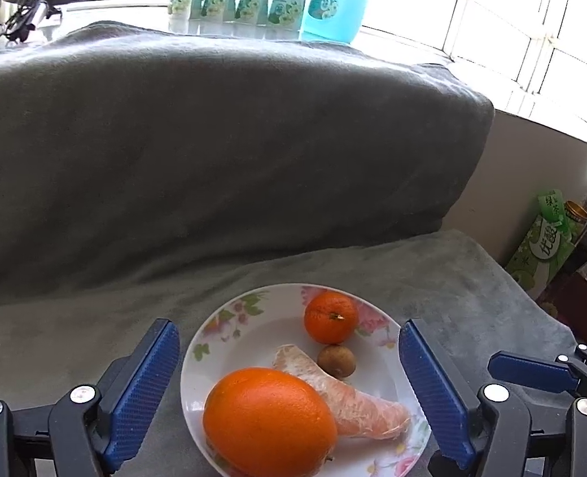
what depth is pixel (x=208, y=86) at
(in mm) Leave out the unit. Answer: 234
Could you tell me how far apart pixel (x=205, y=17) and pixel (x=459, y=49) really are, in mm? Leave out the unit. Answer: 1191
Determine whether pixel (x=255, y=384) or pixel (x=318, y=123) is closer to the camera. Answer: pixel (x=255, y=384)
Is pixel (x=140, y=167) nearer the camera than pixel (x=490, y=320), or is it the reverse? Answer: pixel (x=140, y=167)
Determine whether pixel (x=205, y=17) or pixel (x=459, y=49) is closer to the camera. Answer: pixel (x=205, y=17)
